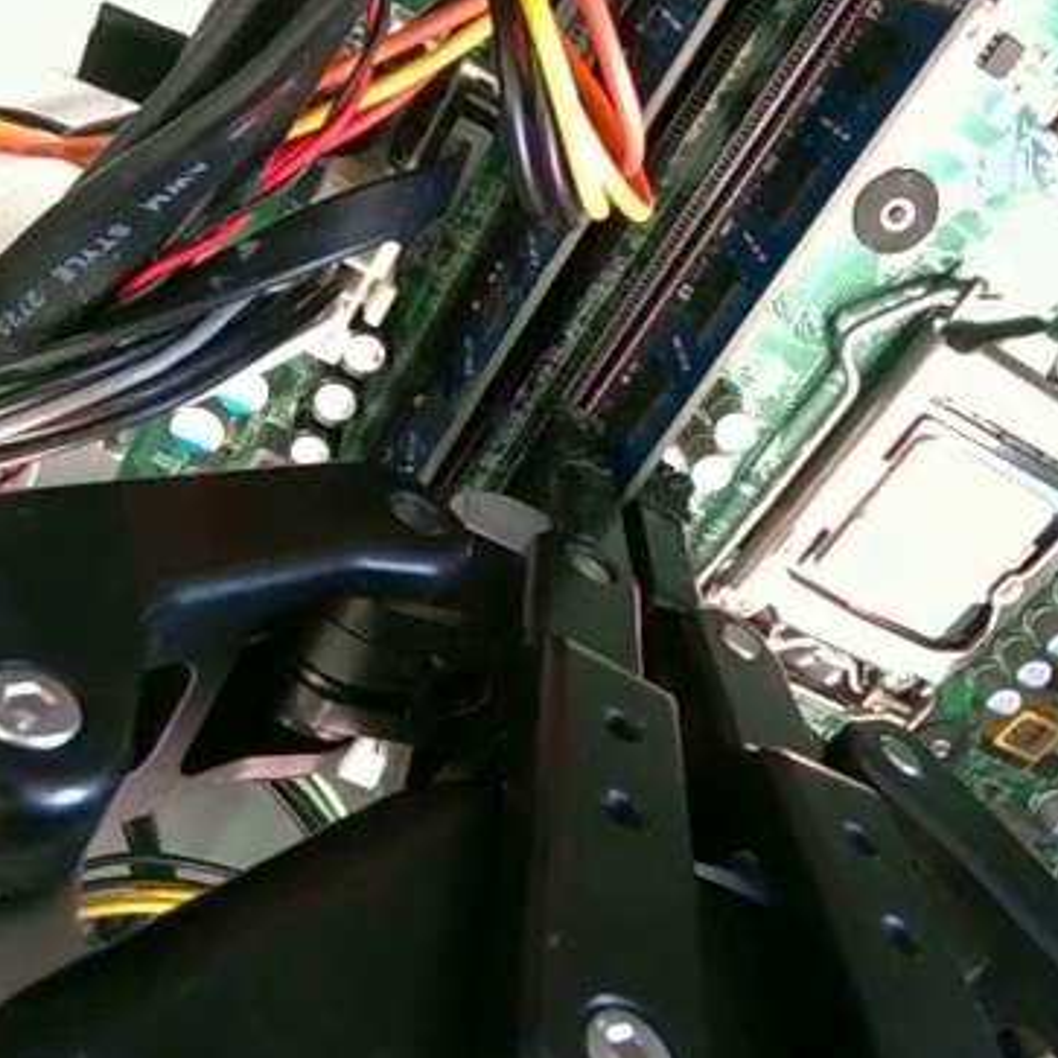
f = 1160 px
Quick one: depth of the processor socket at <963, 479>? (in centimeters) 18
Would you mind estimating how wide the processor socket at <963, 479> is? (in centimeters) 5
